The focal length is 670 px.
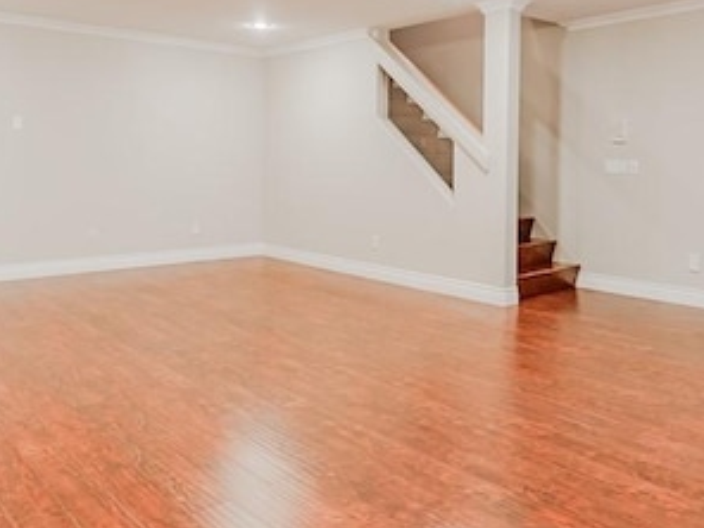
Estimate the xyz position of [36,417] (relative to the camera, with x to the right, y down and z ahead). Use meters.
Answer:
(-1.45, 0.68, 3.13)

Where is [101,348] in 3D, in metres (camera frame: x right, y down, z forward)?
(-1.57, 0.50, 4.21)

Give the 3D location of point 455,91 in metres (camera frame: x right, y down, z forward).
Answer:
(1.14, -1.93, 7.20)

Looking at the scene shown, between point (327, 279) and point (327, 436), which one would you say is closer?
point (327, 436)

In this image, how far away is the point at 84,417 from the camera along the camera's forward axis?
3151 millimetres

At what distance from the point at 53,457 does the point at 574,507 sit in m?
1.98

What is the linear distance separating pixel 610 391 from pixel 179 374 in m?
2.30

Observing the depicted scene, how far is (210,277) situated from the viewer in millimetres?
6628

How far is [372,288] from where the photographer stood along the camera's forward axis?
6.30 metres

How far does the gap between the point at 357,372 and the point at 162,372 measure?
109 cm

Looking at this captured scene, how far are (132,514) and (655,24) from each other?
5.58m

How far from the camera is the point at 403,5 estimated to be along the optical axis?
5.53m

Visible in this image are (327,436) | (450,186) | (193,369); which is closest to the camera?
(327,436)

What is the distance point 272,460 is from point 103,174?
4.90 m

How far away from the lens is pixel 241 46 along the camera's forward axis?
24.6ft

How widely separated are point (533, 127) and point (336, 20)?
2.24 metres

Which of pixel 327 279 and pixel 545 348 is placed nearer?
pixel 545 348

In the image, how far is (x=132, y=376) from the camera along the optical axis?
12.2 feet

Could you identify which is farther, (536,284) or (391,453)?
(536,284)

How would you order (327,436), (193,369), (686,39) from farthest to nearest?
(686,39) > (193,369) > (327,436)

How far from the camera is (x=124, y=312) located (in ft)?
16.7

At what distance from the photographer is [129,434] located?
9.81ft

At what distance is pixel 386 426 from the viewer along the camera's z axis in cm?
313
